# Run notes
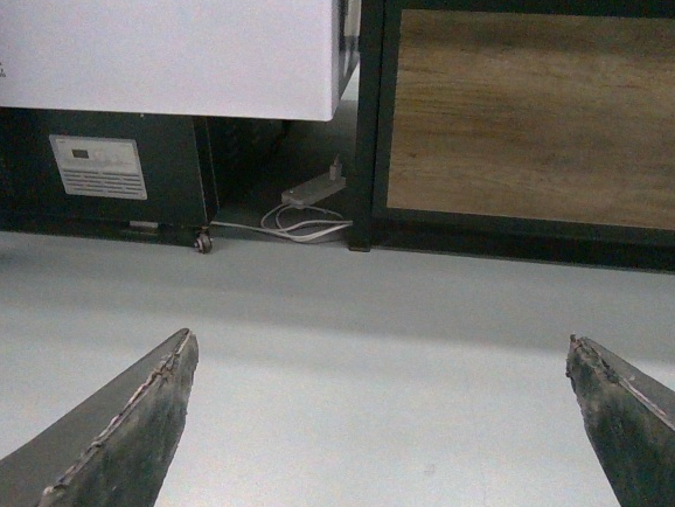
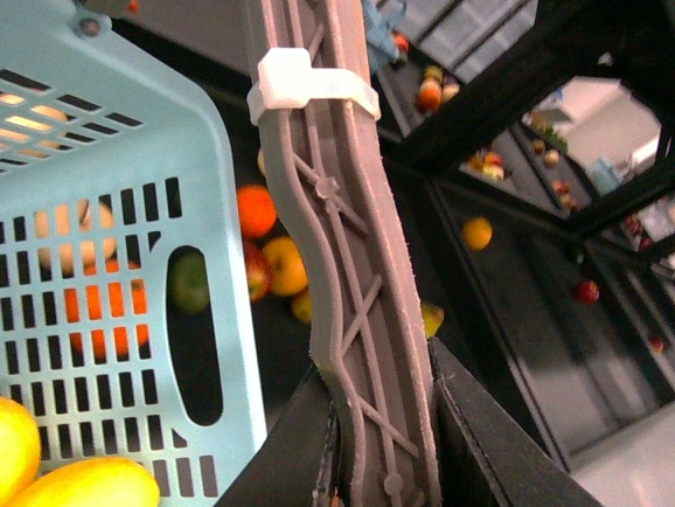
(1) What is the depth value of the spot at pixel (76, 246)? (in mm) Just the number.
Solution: 271
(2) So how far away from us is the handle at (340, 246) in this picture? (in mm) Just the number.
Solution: 73
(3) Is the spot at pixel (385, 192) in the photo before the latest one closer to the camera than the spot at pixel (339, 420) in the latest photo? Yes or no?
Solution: no
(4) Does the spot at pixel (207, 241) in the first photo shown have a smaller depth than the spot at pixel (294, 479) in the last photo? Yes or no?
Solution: no
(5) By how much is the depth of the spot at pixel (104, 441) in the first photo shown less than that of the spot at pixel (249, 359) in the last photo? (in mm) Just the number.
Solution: 174
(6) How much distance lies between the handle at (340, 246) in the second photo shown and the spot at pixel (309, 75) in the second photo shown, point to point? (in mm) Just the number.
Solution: 27
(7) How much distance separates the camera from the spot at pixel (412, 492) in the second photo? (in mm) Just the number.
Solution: 72
